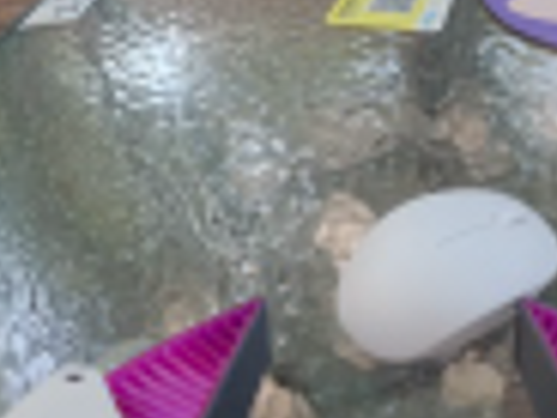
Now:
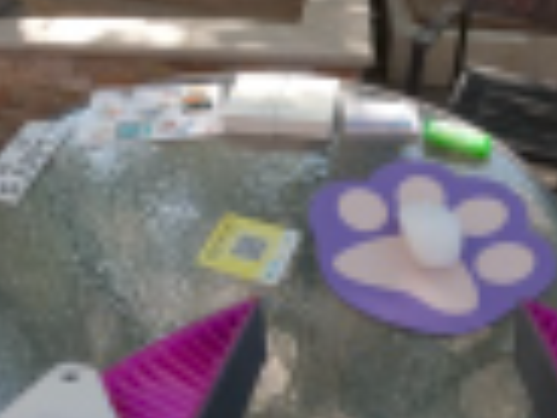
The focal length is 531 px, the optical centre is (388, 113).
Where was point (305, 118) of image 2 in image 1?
out of view
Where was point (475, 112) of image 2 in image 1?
out of view
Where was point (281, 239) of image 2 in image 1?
out of view
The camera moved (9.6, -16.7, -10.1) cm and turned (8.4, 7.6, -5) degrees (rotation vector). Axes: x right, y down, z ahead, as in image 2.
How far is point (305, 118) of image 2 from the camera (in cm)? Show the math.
Match in image 1: out of view, so can't triangulate
Depth ≈ 70.0 cm
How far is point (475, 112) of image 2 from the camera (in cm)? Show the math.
Match in image 1: out of view, so can't triangulate
Depth ≈ 141.9 cm
